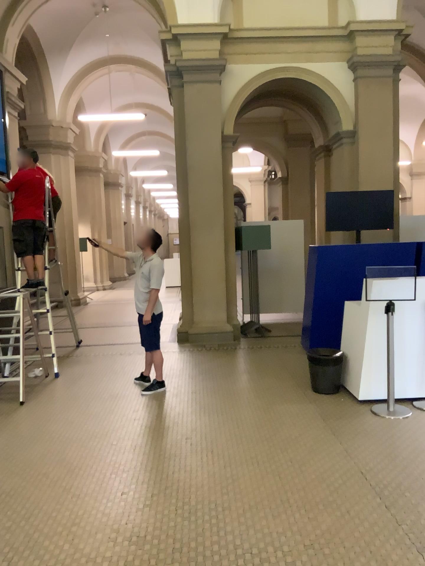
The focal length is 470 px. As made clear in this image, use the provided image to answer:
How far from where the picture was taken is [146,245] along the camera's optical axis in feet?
15.9

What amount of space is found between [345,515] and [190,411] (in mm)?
1948

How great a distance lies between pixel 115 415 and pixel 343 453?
204 centimetres

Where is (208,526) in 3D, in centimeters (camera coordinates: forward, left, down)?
(261, 3, 135)

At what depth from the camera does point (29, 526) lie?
268 centimetres

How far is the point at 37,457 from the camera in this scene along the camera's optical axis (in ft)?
11.5

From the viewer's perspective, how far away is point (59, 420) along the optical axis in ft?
13.9

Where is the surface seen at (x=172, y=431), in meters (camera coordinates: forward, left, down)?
(3.92, 0.34, 1.24)

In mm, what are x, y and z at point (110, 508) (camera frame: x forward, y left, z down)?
(2814, 610, 1351)

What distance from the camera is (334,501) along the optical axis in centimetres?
280

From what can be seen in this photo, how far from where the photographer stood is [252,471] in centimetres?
319

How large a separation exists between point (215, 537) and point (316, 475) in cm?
90

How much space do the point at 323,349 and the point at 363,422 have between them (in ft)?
3.25

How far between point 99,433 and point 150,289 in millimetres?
1542

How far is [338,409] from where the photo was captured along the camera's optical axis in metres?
4.31

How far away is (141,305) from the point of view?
495 centimetres

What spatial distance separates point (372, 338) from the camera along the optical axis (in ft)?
14.0
